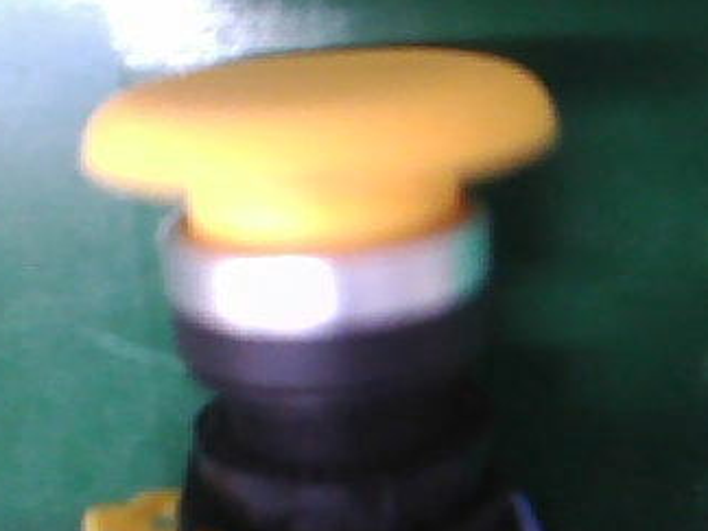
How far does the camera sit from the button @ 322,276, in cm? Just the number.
8.1
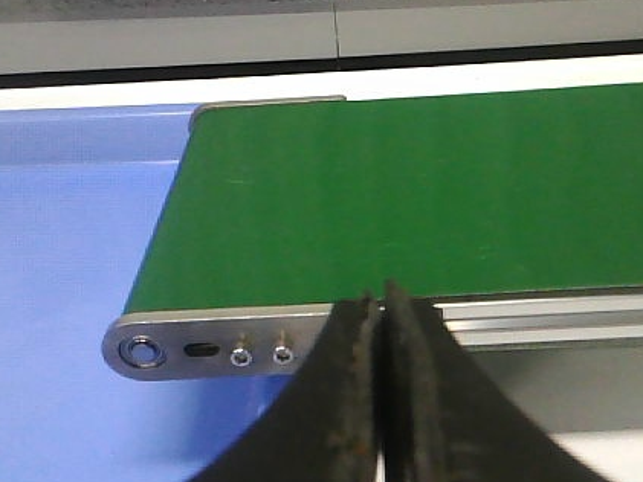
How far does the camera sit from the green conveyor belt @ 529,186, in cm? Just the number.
29.4
